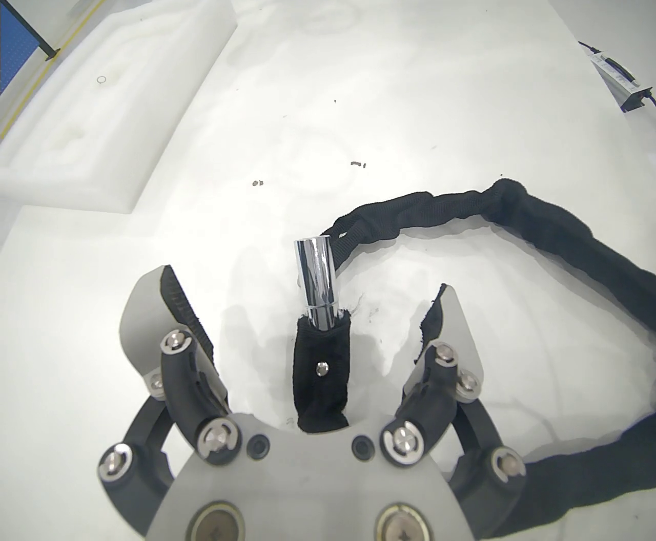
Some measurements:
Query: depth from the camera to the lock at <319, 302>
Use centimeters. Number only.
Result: 11.3
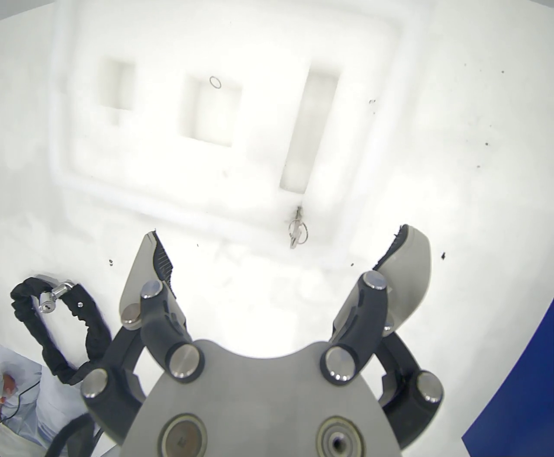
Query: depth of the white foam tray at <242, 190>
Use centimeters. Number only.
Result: 18.3
